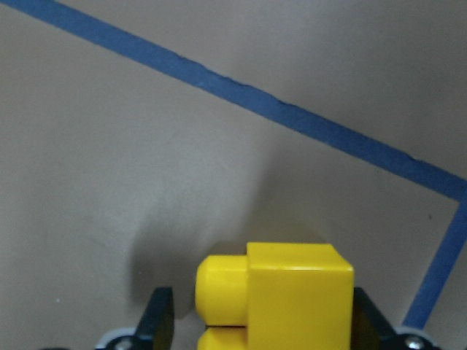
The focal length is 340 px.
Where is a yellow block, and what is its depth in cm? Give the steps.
Position in the image: (287, 291)
Opposite edges: (195, 296), (352, 296)
Apparent span = 352 − 195 = 157 px
True span ≈ 5.8 cm
Depth = focal length × true span / apparent span = 340 × 5.8 / 157 = 12.6 cm
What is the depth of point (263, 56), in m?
0.146
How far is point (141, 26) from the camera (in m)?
0.145
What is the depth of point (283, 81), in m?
0.147
